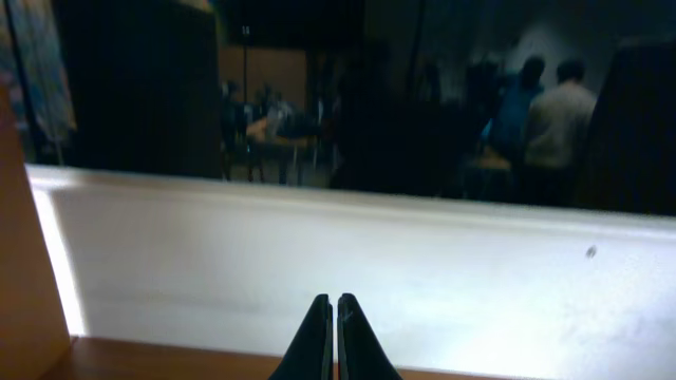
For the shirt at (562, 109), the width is 10.9 cm.
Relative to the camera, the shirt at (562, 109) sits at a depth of 59.6 cm.
